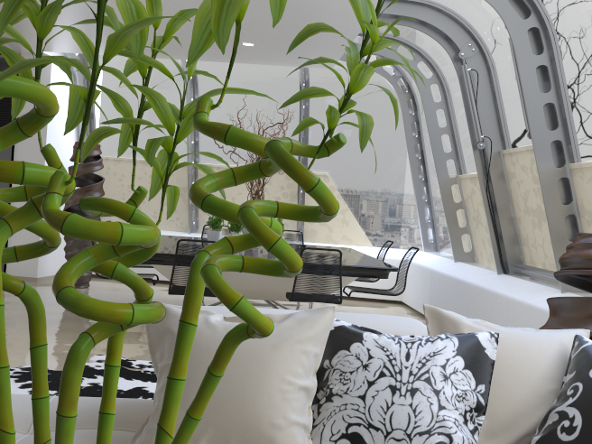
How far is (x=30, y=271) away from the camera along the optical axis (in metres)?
10.6

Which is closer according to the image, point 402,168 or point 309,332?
point 309,332

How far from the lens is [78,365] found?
2.52ft

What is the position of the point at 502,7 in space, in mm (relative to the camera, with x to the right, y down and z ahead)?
(1580, -1645, 6041)

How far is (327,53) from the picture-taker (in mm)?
8641

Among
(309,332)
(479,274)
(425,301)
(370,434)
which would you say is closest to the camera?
(370,434)

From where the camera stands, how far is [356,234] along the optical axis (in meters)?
11.3

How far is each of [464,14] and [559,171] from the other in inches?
78.6

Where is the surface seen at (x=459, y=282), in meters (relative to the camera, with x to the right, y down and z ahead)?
(1.67, 0.61, 8.07)

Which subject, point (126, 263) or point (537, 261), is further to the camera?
point (537, 261)

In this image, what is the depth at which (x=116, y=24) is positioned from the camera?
868 mm

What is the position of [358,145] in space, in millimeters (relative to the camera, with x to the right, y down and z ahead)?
(867, -1051, 11002)

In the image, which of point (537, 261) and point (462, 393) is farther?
point (537, 261)

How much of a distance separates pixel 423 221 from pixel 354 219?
3.25ft

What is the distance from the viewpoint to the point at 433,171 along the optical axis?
34.5 ft

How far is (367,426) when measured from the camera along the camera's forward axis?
223 centimetres

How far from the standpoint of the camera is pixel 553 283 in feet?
21.9

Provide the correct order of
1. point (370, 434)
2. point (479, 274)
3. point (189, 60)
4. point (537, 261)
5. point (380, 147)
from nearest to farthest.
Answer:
point (189, 60) < point (370, 434) < point (537, 261) < point (479, 274) < point (380, 147)

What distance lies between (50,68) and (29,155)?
115 cm

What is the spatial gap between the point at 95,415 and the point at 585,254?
7.76 ft

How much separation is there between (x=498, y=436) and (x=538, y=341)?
0.35 m

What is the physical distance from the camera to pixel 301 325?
238cm

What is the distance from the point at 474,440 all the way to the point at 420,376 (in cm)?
24
